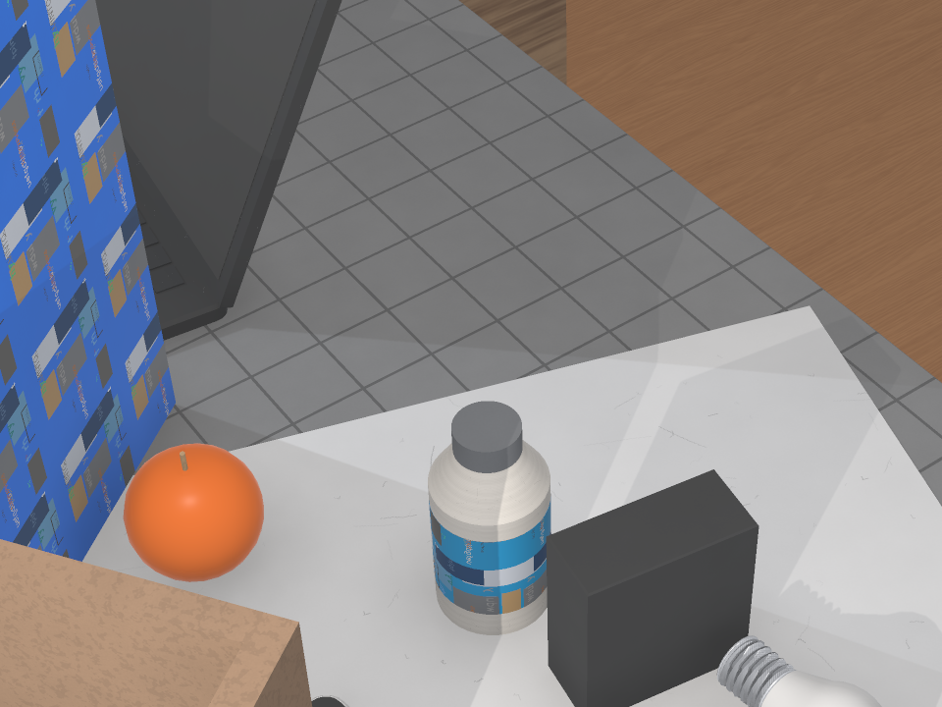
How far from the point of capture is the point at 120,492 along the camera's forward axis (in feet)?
3.136

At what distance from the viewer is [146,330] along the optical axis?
3.116 ft

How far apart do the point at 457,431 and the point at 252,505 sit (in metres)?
0.119

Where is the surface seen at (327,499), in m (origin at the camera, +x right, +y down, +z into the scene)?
(-0.069, 0.070, 0.952)

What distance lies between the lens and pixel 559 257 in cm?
107.3

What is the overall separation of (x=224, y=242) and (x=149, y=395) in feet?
0.347

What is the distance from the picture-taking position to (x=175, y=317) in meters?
1.032

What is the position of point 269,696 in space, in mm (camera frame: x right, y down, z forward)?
(-62, 106, 609)

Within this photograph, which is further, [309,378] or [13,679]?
[309,378]

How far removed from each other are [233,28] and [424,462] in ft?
0.818

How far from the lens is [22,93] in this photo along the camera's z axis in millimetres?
788

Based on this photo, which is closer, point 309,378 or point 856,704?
point 856,704

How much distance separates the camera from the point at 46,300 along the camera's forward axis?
2.765ft

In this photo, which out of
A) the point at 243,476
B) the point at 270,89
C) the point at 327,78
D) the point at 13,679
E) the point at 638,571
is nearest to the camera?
the point at 13,679

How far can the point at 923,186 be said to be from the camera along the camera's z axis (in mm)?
2183

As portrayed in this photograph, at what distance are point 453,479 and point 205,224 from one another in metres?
0.277

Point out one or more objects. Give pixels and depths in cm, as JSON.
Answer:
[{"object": "bottle", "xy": [490, 522], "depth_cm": 83.7}]

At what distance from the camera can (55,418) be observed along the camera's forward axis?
0.872 m
